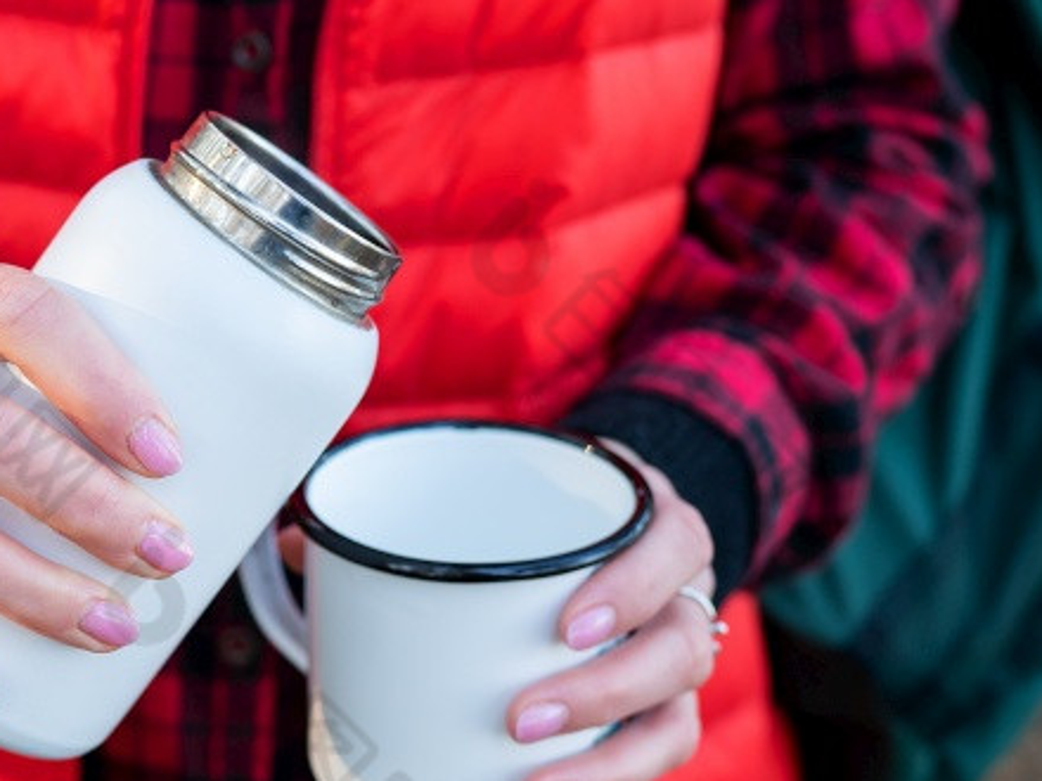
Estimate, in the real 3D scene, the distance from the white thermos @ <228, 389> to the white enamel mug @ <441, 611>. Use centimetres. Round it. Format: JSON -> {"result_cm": 11}
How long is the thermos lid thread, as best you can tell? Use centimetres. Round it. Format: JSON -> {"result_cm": 6}
